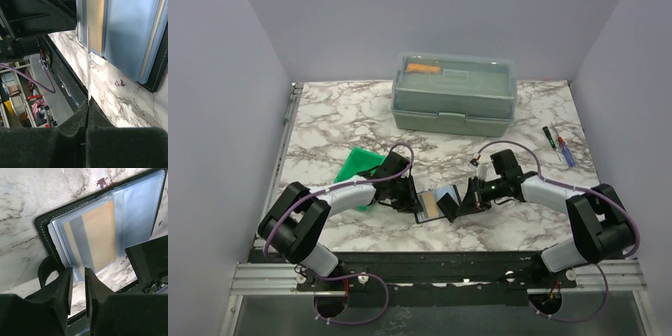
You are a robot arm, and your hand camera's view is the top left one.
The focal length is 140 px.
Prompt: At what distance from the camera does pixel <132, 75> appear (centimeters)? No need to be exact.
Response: 14 cm.

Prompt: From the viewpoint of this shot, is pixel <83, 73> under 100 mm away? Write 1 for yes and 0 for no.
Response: 0

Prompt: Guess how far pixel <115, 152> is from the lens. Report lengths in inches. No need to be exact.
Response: 1 in.

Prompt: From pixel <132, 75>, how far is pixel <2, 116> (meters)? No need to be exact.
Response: 2.40 m.

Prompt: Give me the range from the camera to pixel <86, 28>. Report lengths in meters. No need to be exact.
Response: 0.19 m.

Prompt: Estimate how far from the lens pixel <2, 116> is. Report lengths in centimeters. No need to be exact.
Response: 212 cm.

